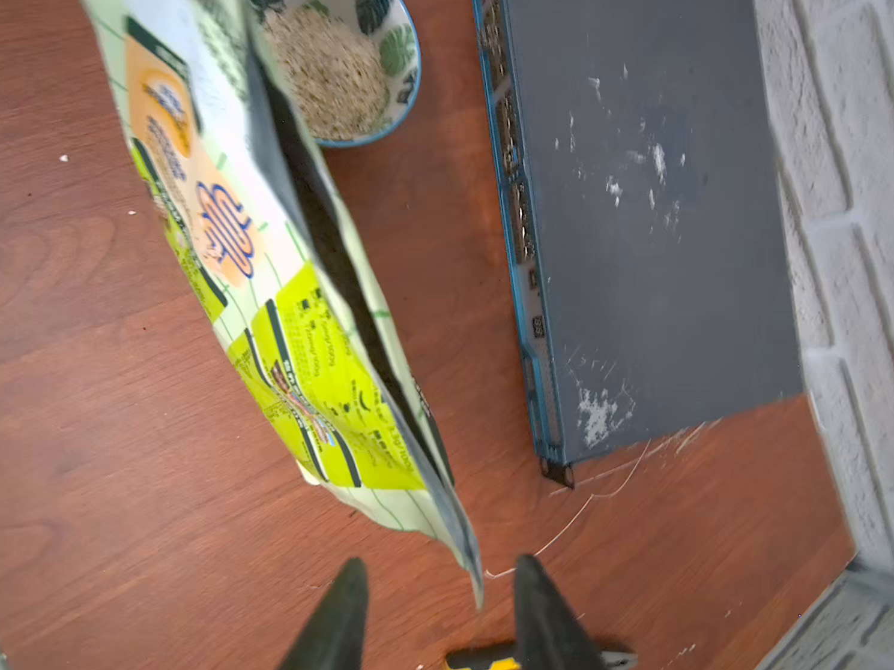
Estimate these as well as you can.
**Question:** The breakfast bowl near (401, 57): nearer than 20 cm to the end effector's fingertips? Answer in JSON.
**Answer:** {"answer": false}

